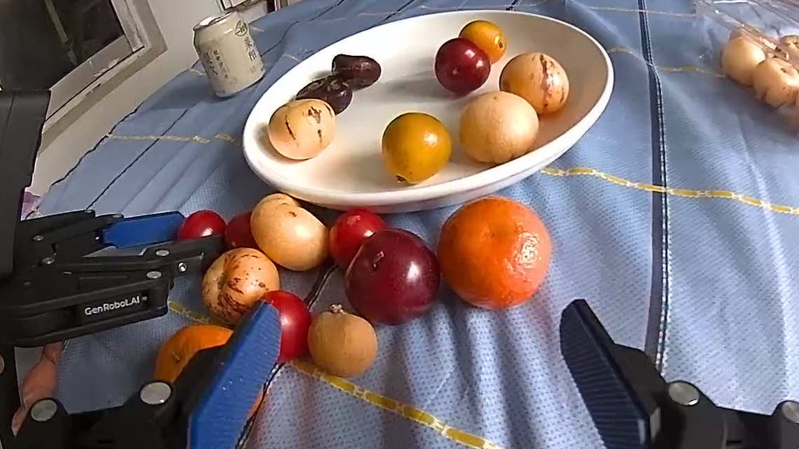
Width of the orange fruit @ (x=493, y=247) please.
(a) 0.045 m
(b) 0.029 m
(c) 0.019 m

a

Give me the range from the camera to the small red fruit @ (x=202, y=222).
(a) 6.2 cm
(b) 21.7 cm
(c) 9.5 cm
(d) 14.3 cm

b

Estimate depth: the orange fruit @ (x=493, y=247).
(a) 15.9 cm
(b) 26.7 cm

a

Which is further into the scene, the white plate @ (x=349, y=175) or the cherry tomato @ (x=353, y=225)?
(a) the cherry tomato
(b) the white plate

b

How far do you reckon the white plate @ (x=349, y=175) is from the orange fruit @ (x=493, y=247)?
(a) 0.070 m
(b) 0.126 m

b

